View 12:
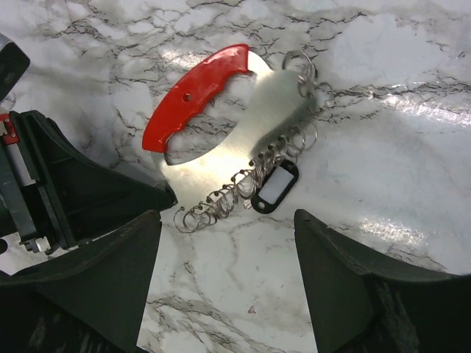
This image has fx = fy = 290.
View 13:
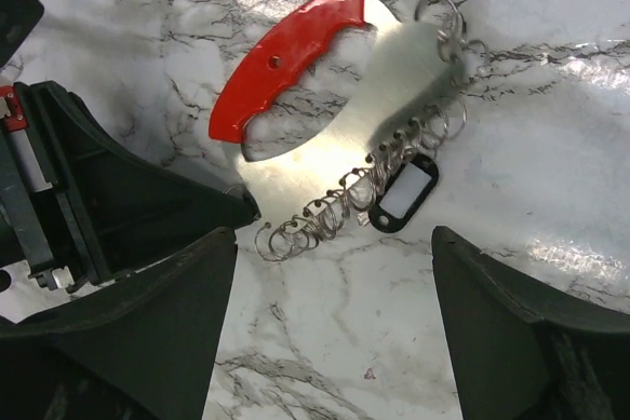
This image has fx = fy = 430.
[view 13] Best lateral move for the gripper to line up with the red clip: left.
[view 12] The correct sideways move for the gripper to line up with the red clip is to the left.
